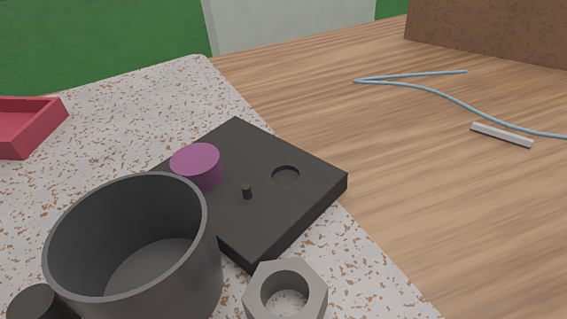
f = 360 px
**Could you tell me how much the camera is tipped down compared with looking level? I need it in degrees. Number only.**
42

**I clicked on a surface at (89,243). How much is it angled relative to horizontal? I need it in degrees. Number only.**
88

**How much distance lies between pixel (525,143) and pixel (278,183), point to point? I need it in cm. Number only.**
19.1

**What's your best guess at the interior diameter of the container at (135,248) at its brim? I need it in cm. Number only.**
7.1

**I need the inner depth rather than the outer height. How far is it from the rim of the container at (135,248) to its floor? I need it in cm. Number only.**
5.5

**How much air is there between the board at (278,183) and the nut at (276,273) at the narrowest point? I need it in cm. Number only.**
0.4

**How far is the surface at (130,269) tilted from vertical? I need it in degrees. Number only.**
90

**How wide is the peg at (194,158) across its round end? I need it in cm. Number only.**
3.4

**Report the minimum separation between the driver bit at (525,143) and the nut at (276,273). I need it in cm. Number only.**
19.0

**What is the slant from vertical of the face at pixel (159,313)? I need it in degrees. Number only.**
1

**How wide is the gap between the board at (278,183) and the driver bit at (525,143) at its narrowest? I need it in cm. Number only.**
12.3

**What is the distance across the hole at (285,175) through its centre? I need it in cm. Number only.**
2.0

